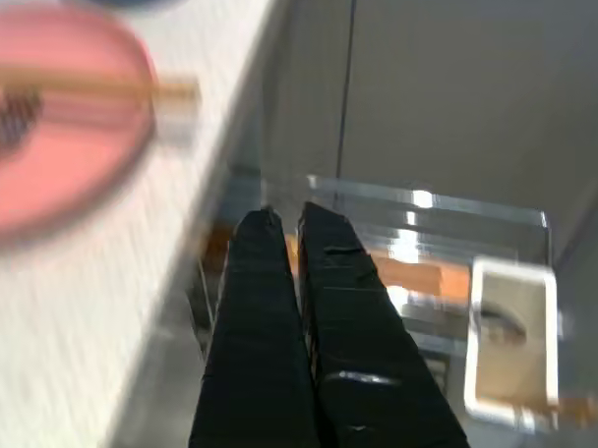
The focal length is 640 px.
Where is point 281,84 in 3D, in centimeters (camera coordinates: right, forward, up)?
(-2.1, 72.8, 15.5)

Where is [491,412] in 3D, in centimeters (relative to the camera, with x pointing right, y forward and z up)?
(16.4, 56.5, -16.3)

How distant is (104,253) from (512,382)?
405mm

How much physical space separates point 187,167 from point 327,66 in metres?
0.381

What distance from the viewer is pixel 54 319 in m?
0.311

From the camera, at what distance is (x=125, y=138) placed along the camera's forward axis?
0.368 metres

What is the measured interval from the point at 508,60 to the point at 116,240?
0.488 metres

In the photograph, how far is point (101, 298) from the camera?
319mm

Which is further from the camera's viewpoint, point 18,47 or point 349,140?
point 349,140

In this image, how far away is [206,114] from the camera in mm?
406

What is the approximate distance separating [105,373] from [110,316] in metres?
0.031

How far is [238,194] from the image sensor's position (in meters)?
0.772

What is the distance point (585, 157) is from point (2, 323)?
25.89 inches

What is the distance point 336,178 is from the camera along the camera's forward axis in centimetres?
84.9

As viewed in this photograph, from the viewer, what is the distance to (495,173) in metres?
0.797

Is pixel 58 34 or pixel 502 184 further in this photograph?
pixel 502 184

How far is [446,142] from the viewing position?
30.55 inches

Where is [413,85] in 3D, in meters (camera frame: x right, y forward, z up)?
(0.122, 0.722, 0.149)

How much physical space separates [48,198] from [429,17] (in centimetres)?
45.0

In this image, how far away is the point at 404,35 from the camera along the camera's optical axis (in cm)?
67.8
